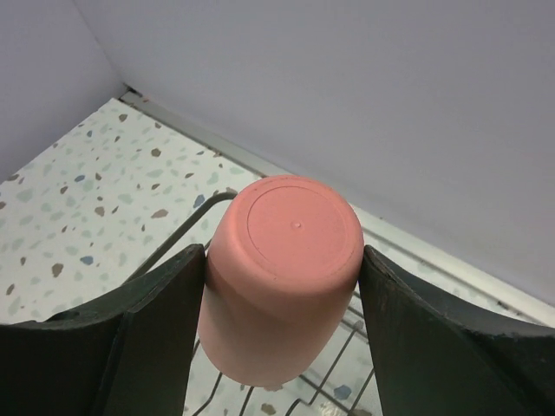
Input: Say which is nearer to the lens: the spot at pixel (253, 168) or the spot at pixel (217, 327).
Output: spot at pixel (217, 327)
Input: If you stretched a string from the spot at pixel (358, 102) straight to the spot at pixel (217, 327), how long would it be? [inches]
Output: 8.9
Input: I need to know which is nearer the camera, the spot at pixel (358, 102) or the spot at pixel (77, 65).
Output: spot at pixel (358, 102)
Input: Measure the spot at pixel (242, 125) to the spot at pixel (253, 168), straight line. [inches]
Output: 2.4
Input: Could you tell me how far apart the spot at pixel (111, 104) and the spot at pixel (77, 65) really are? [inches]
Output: 3.0
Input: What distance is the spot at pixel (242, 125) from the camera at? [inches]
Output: 18.1
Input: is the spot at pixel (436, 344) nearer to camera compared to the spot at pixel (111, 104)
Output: Yes
